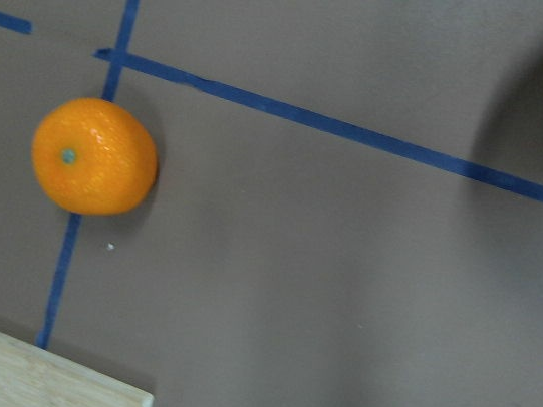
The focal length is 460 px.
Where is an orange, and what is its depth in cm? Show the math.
Position in the image: (92, 150)
Endpoints: (94, 98), (94, 214)
Size in pixels = 214 − 98 = 116 px
Actual size ≈ 7.4 cm
Depth = focal length × actual size / size in pixels = 460 × 7.4 / 116 = 29.3 cm
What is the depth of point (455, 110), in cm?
30.3
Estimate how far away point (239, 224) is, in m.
0.33
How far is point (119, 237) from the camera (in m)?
0.35
